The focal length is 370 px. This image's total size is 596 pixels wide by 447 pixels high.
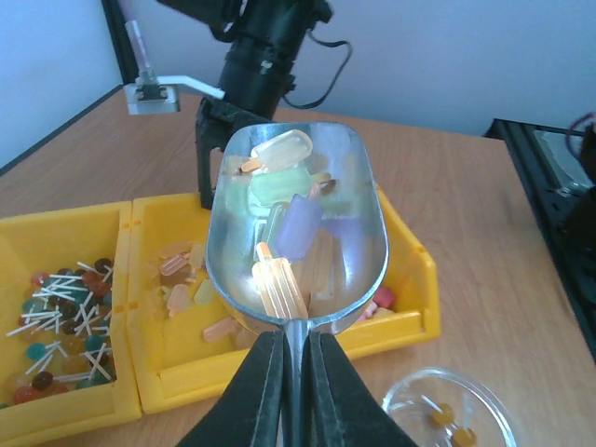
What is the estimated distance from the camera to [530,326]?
1.157 feet

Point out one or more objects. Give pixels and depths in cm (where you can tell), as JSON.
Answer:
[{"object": "metal scoop", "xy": [352, 251], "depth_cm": 12.3}, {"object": "clear cup", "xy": [447, 410]}]

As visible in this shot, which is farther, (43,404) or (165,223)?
(165,223)

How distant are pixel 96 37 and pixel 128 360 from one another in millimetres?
647

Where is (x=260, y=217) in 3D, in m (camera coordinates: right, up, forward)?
(-0.013, 0.003, 0.142)

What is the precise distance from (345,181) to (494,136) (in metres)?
0.64

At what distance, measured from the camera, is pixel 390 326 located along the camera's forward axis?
29.9 cm

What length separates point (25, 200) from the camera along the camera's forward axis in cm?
45.2

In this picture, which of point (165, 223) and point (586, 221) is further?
point (586, 221)

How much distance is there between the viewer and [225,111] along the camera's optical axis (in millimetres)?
286

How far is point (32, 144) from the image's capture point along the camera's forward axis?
56.5cm

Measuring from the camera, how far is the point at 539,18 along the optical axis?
21.89 inches

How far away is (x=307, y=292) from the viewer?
12.0 centimetres

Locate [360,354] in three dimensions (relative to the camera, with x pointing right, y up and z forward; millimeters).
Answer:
(54, -104, 293)

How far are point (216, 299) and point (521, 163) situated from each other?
0.51 m

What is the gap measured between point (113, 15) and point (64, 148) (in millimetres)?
299

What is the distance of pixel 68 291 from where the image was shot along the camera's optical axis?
1.109 feet

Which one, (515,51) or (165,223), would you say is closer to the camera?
(165,223)
